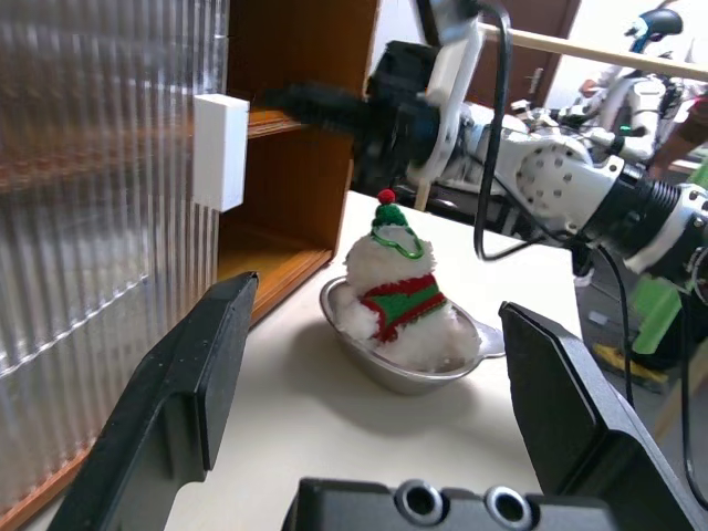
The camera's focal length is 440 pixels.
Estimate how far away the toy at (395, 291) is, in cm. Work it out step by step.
Real size ≈ 8.0 cm
Endpoints: (338, 322), (431, 273)
Apparent size = √((431 − 338)² + (322 − 273)²) = 105 px
Distance = focal length × real size ÷ apparent size = 440 × 8.0 ÷ 105 = 33.5 cm
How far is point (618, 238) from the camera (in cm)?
29.8
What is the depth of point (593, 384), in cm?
7.5
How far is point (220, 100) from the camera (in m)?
0.199
